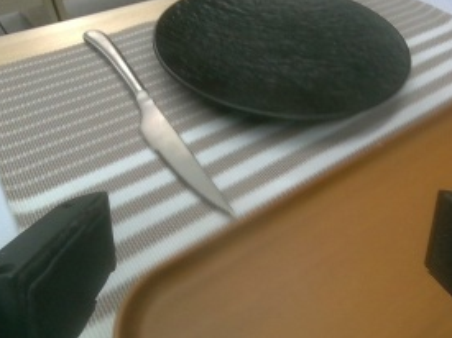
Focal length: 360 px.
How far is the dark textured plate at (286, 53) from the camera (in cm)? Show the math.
Real span ≈ 20.0 cm
Edge pixels: (156, 53), (408, 53)
Span in the image = 408 - 156 = 252 px
Depth = focal length * real span / span in the image = 360 * 20.0 / 252 = 28.6 cm
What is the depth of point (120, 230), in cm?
19.6
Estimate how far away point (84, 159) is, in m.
0.227
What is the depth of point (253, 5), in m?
0.332
